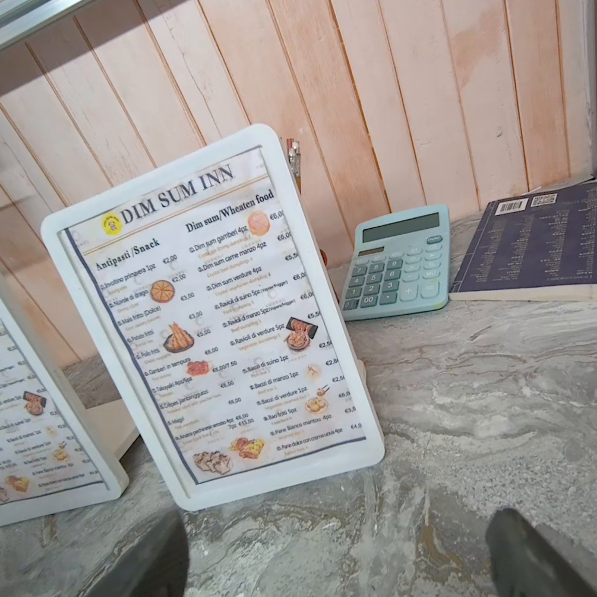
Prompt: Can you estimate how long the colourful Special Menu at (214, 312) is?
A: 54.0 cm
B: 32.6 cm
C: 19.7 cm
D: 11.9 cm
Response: C: 19.7 cm

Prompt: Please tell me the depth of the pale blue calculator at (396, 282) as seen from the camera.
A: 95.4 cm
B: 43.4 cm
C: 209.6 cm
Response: B: 43.4 cm

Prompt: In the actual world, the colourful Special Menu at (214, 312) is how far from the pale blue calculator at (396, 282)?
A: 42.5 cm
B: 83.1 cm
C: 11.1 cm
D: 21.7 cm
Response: D: 21.7 cm

